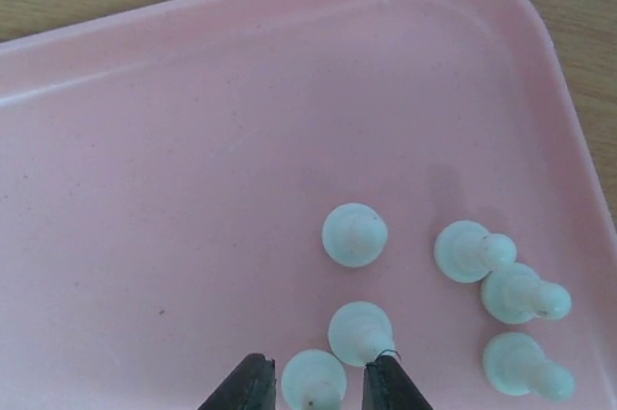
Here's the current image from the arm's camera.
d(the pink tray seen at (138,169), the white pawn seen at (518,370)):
10.6 centimetres.
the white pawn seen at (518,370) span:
2.2 centimetres.
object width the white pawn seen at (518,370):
1.3 centimetres.
